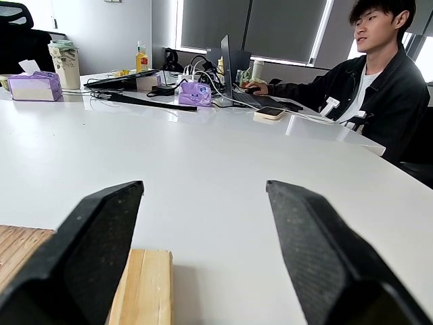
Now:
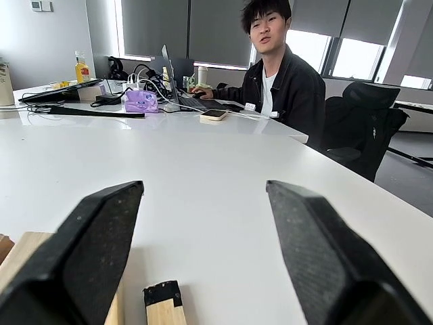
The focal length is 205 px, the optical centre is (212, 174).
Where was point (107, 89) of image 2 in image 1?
[162, 79]
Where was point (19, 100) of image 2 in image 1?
[85, 85]
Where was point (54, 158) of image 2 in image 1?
[108, 147]
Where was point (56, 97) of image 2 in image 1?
[116, 85]
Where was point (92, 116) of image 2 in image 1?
[147, 105]
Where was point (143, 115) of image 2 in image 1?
[195, 108]
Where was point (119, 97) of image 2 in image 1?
[173, 89]
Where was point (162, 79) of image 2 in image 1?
[217, 72]
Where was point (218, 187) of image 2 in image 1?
hidden
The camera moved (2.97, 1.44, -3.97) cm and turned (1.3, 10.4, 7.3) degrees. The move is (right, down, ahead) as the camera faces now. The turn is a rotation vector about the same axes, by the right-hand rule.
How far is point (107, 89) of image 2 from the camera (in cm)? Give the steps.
Match in image 1: (162, 79)
Lens distortion: small
Corrected for the turn = (162, 79) rotated by (-1.3, -10.4, -7.3) degrees = (109, 88)
Parallax in x = 109 - 107 = 2 px, too small to triangulate
Depth ~ 96.1 cm
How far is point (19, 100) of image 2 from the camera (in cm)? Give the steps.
Match in image 1: (85, 85)
Lens distortion: small
Corrected for the turn = (85, 85) rotated by (-1.3, -10.4, -7.3) degrees = (16, 99)
Parallax in x = 16 - 19 = -3 px, too small to triangulate
Depth ~ 70.1 cm
